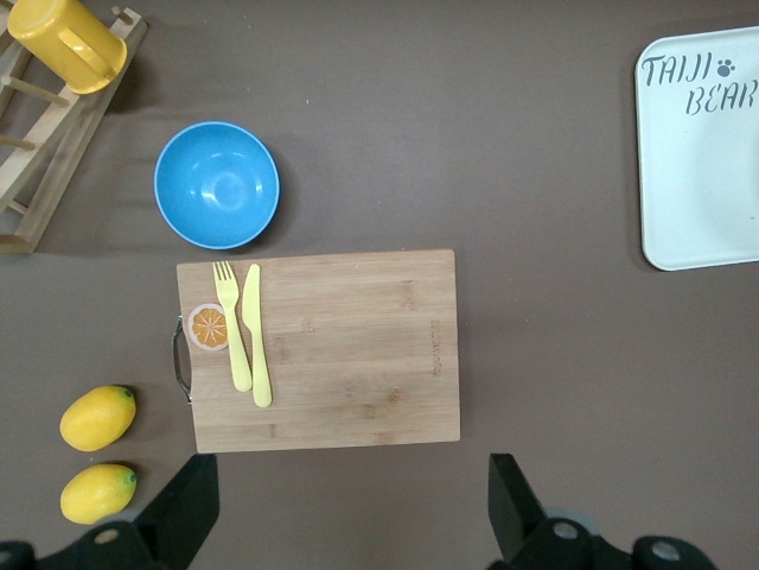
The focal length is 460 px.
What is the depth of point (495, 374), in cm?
57.1
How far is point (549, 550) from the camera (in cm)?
9.7
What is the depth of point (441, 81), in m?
0.53
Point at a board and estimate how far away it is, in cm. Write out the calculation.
Pixel: (344, 356)
Edges: (189, 357), (456, 345)
Size in the image = √((456 - 189)² + (357 - 345)²) = 267 px
Real size ≈ 32.4 cm
Depth = focal length · real size / size in the image = 460 · 32.4 / 267 = 55.8 cm
